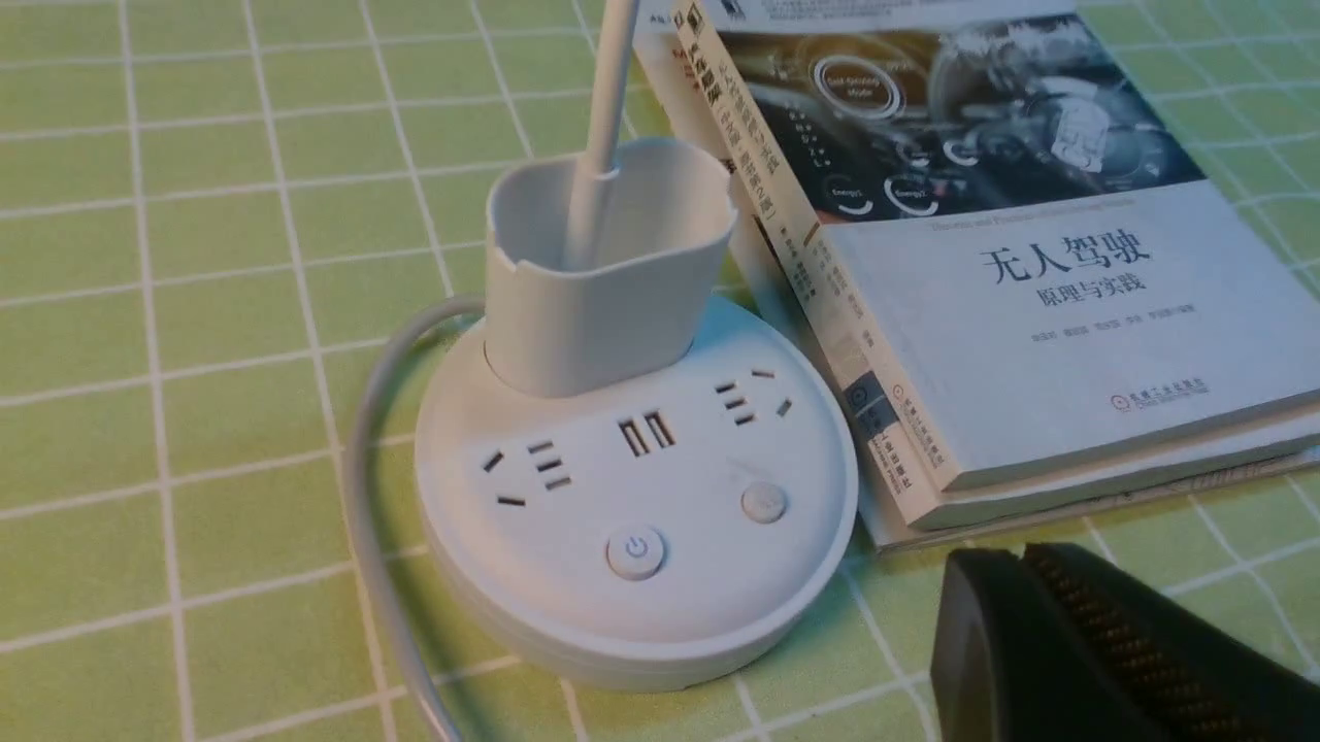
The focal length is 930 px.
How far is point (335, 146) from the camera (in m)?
0.365
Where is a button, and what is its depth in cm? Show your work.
Position in the image: (634, 549)
Endpoints: (606, 552), (663, 552)
Size in pixels = 663 - 606 = 57 px
Actual size ~ 1.5 cm
Depth = focal length * actual size / size in pixels = 930 * 1.5 / 57 = 24.5 cm
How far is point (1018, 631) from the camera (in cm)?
9.8
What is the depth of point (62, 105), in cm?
35.2
